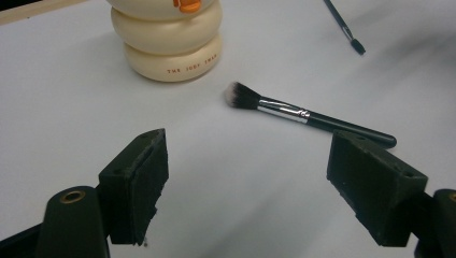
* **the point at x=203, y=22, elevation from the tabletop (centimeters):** 5.9
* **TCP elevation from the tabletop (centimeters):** 7.2
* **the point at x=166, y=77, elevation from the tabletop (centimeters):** 1.5
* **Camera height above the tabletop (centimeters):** 16.7
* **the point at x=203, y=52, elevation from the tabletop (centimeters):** 3.1
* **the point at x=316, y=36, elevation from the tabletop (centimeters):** 0.0
